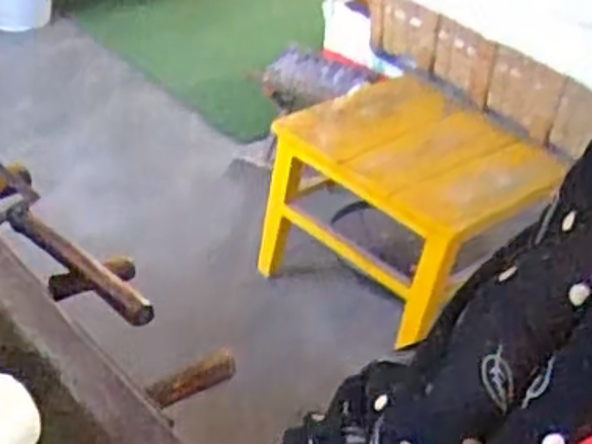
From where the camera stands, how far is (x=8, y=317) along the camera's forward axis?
0.749 m

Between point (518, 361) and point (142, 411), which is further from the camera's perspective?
point (142, 411)

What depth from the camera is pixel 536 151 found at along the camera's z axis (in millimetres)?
2066

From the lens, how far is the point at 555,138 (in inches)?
81.57

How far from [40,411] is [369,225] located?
164.9cm

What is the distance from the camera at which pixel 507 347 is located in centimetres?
27.3

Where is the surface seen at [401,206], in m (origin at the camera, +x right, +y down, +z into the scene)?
(0.210, -0.030, 1.903)

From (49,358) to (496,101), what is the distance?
1618 mm

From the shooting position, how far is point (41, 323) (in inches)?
30.13

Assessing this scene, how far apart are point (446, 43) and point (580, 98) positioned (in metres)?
0.345

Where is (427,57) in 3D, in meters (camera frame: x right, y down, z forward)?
(0.307, -0.392, 2.262)

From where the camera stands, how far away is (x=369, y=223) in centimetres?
227.1

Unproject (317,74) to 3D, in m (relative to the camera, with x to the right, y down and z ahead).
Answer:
(0.057, -0.427, 2.688)

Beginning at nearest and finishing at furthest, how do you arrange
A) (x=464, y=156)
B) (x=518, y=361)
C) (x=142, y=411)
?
(x=518, y=361) < (x=142, y=411) < (x=464, y=156)

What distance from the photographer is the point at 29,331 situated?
2.449ft

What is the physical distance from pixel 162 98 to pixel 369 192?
0.982m

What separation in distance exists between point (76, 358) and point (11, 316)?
2.81 inches

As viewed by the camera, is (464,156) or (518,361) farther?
(464,156)

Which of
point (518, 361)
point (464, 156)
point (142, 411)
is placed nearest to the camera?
point (518, 361)

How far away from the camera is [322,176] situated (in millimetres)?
2193

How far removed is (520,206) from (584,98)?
33.8cm

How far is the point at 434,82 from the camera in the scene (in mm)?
2286
